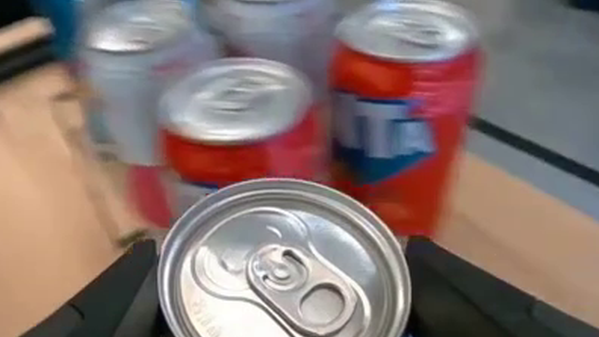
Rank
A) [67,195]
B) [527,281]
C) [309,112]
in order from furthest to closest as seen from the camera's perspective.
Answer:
[67,195] → [527,281] → [309,112]

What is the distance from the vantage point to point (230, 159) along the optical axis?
0.188 meters

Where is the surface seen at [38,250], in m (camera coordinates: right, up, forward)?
(-0.271, -0.084, 0.479)

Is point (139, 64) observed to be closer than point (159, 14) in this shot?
Yes

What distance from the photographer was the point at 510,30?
238.1cm

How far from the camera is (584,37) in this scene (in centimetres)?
231.0

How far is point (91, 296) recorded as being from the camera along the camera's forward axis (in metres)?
0.075

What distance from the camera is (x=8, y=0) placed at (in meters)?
2.501

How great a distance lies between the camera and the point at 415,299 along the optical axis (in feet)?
0.339

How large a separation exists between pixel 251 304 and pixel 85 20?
25.0 centimetres

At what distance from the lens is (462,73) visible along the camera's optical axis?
21.7 cm

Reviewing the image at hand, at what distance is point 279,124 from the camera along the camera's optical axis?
0.191 metres

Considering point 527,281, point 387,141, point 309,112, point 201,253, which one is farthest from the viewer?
point 527,281

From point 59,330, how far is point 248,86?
155 mm

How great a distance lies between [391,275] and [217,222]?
37 mm

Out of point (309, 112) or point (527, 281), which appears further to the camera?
point (527, 281)

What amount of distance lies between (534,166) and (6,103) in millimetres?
1534

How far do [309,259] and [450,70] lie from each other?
0.459ft

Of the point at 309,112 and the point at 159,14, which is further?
the point at 159,14

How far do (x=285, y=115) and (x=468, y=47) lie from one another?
8.2 cm

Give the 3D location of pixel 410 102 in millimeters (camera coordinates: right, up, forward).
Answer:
(46, 28, 219)

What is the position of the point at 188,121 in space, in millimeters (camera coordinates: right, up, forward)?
(-44, 18, 193)

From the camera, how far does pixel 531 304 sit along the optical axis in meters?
0.083
